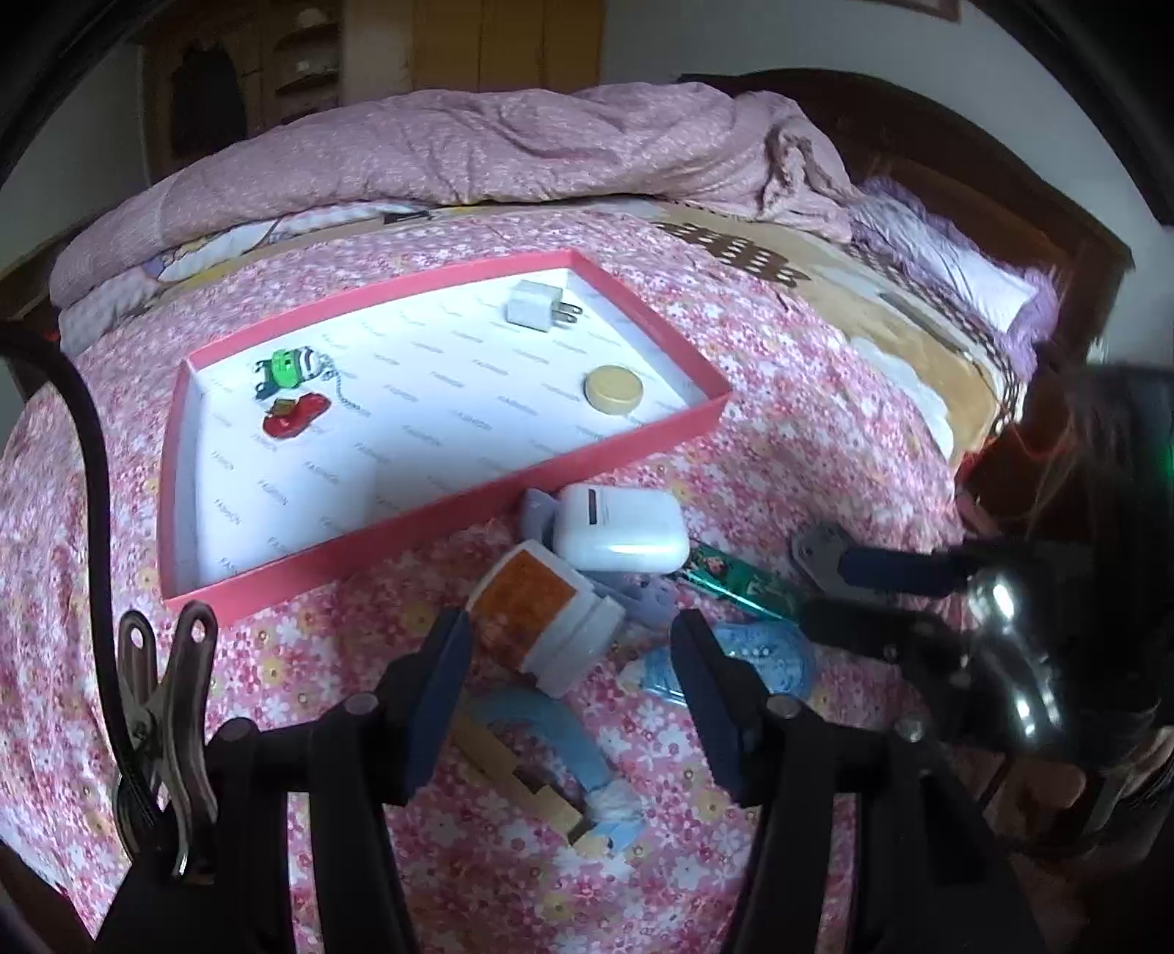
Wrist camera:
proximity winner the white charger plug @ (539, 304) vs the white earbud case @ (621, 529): the white earbud case
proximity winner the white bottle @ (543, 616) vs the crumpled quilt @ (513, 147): the white bottle
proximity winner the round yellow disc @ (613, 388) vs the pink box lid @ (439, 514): the pink box lid
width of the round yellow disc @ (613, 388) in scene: 3.3cm
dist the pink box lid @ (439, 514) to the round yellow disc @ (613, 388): 11.9cm
